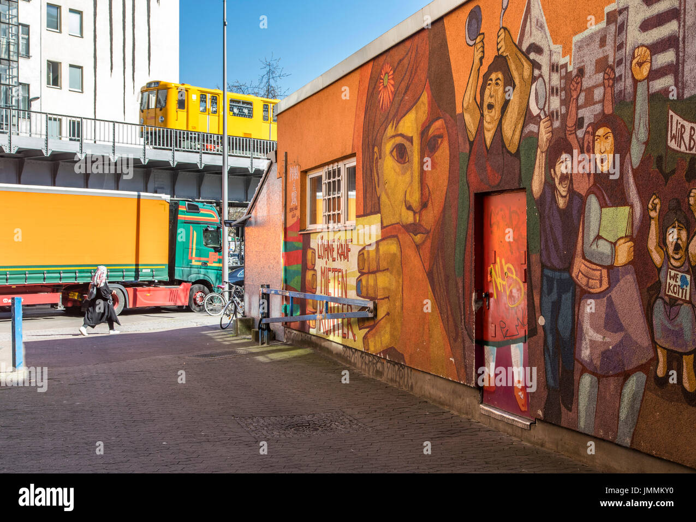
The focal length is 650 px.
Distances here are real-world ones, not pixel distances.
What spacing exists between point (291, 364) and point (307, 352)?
3.40 ft

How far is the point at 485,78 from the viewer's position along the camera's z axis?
688cm

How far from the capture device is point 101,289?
1494 cm

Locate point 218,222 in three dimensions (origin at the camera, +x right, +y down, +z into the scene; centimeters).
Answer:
(-433, -129, 2188)

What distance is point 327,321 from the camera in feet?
35.9

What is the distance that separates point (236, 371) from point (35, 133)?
55.4ft

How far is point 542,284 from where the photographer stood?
597cm

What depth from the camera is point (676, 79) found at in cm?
466

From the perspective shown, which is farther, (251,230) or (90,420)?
(251,230)

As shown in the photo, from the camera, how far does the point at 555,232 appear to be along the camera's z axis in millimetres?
5806

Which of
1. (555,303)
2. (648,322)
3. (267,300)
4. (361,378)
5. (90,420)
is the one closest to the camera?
(648,322)

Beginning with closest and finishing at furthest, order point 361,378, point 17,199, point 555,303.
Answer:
point 555,303 < point 361,378 < point 17,199

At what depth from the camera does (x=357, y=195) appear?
1001 centimetres

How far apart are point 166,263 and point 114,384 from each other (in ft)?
39.4

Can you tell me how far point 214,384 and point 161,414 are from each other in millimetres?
1796

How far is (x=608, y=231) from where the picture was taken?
5.23 m

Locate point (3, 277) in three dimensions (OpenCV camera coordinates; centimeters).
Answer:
(-926, 43, 1750)

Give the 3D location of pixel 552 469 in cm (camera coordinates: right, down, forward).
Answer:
(167, 170, 534)

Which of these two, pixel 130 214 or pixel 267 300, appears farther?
pixel 130 214

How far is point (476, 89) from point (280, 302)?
7.17m

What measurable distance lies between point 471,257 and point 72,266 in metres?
14.8

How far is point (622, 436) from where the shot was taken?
198 inches

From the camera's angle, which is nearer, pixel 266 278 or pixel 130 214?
pixel 266 278
